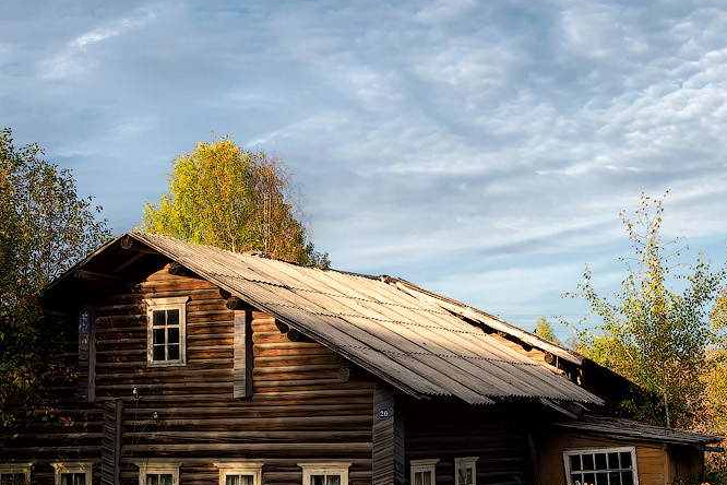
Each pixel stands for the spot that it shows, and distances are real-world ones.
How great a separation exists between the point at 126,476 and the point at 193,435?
6.47 feet

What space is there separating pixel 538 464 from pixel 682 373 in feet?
30.9

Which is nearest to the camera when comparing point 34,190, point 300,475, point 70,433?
point 300,475

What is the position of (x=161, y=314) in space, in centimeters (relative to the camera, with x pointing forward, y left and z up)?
(2021, 425, -157)

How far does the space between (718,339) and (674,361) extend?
2555 millimetres

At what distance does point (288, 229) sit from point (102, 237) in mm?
13437

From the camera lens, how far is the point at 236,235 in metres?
44.9

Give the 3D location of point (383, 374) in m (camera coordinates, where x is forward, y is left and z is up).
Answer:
(15.90, -0.38, -2.31)

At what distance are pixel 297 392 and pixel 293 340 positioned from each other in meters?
1.04

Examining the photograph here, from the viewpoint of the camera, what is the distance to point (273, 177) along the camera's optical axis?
46051 mm

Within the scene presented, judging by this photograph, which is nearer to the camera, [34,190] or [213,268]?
[213,268]

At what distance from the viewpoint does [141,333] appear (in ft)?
66.8

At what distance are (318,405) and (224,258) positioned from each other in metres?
5.22

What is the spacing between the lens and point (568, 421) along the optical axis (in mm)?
21497

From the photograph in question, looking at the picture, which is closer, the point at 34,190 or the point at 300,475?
the point at 300,475

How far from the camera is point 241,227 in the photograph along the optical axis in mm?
45099

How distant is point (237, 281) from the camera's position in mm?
19041

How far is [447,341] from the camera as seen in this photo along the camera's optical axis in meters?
22.6

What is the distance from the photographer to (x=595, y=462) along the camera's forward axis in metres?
20.6

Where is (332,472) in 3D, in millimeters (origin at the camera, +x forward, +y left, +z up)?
(17251, 562, -4363)

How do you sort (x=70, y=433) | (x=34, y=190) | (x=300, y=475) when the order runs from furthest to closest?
(x=34, y=190), (x=70, y=433), (x=300, y=475)

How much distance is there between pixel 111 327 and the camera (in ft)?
68.1
